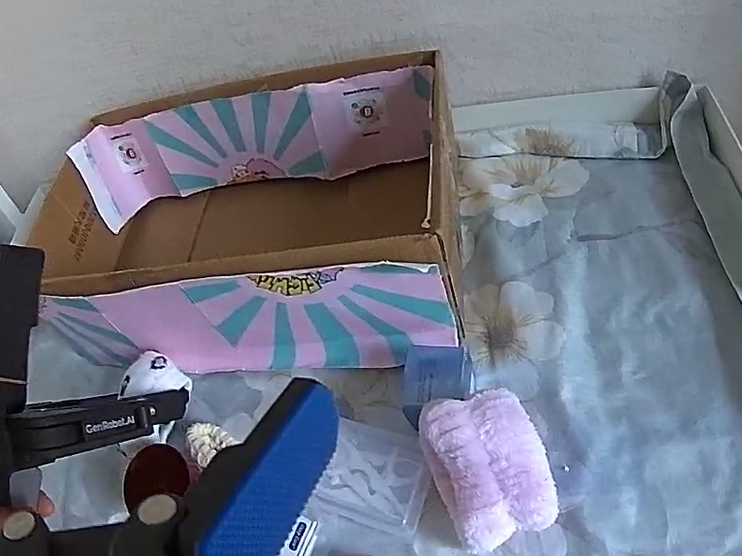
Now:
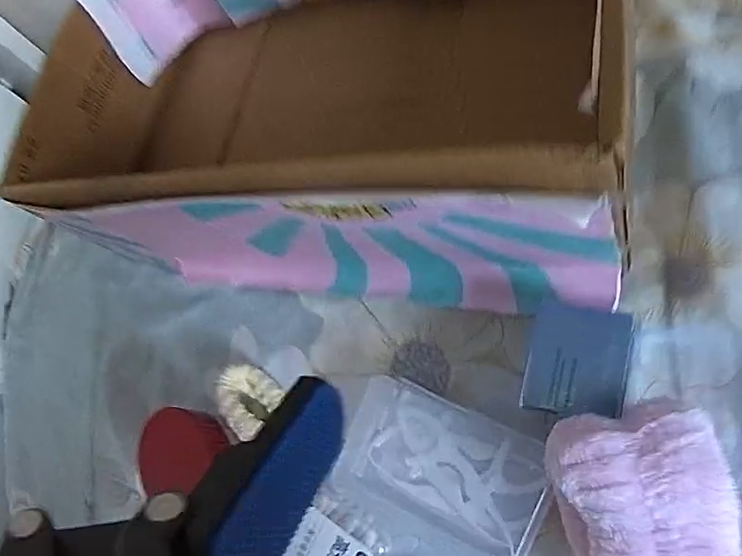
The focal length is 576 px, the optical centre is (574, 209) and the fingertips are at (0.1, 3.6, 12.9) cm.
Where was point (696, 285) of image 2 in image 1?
[507, 341]
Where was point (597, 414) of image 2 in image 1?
[447, 398]
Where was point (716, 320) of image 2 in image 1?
[522, 359]
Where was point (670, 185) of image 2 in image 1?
[486, 286]
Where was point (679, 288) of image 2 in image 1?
[497, 345]
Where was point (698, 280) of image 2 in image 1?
[508, 337]
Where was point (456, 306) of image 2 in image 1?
[355, 367]
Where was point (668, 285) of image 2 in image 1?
[490, 345]
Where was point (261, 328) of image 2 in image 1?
[217, 402]
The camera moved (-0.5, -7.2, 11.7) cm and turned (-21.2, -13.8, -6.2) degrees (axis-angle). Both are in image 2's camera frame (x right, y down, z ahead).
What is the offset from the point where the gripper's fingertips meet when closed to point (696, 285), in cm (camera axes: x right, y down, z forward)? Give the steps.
In image 1: (507, 341)
Lens distortion: small
Without the rotation = (507, 341) rotated by (21.2, 13.8, 6.2) degrees = (646, 124)
Disparity in y = 124 - 285 = -161 px
Pixels from centre = 124 - 209 = -85 px
Depth = (focal length * move down - pixels from centre * move ahead) / disparity = (576 * (-7.2) - (-85) * 11.7) / (-161) = (-4147.2 - (-994.5)) / (-161) = -3152.7 / (-161) = 19.6 cm
Right of the camera = (x - centre x) * depth / focal length = (696 - 574) * 19.6 / 576 = 4.2 cm
Down from the camera = (y - centre y) * depth / focal length = (285 - 209) * 19.6 / 576 = 2.6 cm
From the fingertips = (right, down, depth) - fingertips = (4.2, 2.6, 19.6) - (0.1, 3.6, 12.9) = (4.1, -1.0, 6.7) cm
Between the fingers? no
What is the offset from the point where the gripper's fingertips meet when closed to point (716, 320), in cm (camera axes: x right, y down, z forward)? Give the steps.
In image 1: (522, 359)
Lens distortion: small
Without the rotation = (522, 359) rotated by (21.2, 13.8, 6.2) degrees = (658, 143)
Disparity in y = 143 - 320 = -177 px
Pixels from centre = 143 - 209 = -66 px
Depth = (focal length * move down - pixels from centre * move ahead) / disparity = (576 * (-7.2) - (-66) * 11.7) / (-177) = (-4147.2 - (-772.2)) / (-177) = -3375 / (-177) = 19.1 cm
Right of the camera ~ 4.8 cm
Down from the camera ~ 3.8 cm
From the fingertips = (right, down, depth) - fingertips = (4.8, 3.8, 19.1) - (0.1, 3.6, 12.9) = (4.7, 0.2, 6.2) cm
Between the fingers? no
